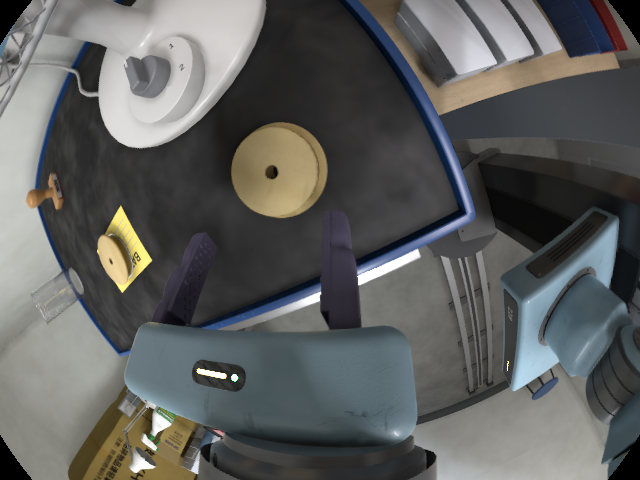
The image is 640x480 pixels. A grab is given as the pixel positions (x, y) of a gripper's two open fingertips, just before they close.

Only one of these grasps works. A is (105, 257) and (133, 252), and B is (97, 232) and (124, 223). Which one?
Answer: A

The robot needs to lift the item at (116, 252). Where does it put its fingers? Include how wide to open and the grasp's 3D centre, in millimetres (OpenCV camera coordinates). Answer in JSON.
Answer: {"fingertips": [[105, 225], [134, 286]], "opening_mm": 89, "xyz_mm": [-259, 21, 208]}

